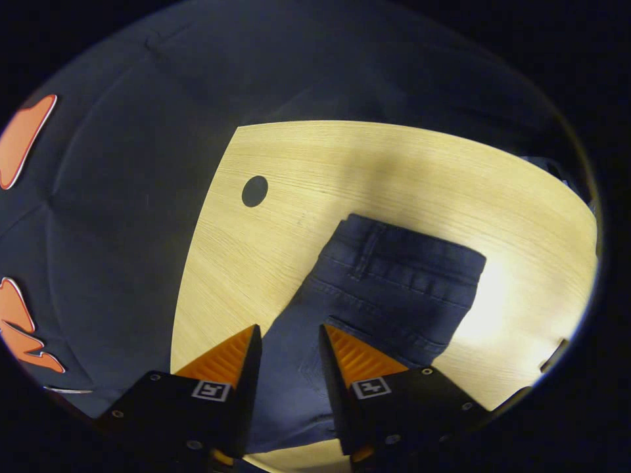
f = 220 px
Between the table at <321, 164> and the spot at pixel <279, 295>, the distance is 0.203 metres.
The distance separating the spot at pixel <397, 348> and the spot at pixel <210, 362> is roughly 0.168 metres.
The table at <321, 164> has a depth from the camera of 0.268 metres.
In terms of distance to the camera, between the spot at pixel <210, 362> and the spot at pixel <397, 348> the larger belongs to the spot at pixel <397, 348>.
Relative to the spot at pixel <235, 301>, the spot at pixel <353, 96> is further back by 0.159 metres.
